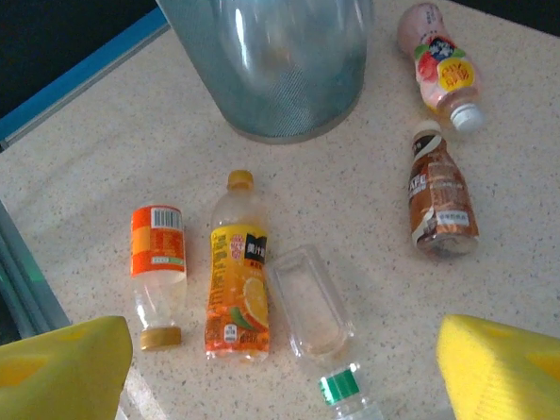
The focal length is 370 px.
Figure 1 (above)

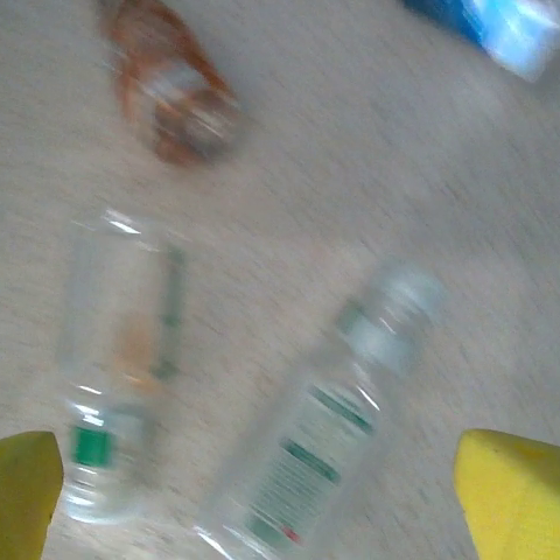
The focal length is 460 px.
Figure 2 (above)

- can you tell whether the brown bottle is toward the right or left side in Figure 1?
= right
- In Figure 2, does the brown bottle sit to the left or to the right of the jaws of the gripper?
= left
